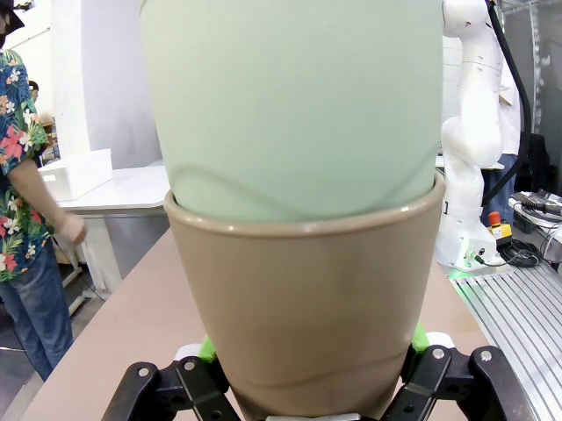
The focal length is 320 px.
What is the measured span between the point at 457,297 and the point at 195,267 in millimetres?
514

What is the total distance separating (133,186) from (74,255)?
157.2cm

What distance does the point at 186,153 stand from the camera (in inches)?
2.45

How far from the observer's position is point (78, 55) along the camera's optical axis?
56.49 inches

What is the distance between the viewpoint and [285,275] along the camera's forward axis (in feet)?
0.207

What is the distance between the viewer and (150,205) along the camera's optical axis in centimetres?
100.5

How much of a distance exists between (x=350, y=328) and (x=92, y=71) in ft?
6.951

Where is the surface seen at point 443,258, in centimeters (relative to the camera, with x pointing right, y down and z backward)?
(45.4, 11.9, -81.6)

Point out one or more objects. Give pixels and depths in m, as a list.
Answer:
- cups (299, 115): 0.053 m

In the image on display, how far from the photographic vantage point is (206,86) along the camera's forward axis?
0.175ft

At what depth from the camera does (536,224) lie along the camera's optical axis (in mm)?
820

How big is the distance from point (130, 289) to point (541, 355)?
2.701 ft

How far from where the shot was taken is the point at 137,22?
196.2 cm

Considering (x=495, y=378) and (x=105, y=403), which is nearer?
(x=495, y=378)

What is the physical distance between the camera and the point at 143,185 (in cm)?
124.3

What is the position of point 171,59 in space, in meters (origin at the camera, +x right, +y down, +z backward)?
(-0.021, -0.030, -0.054)

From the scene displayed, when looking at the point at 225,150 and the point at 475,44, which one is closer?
the point at 225,150

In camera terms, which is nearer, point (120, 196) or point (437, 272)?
point (437, 272)
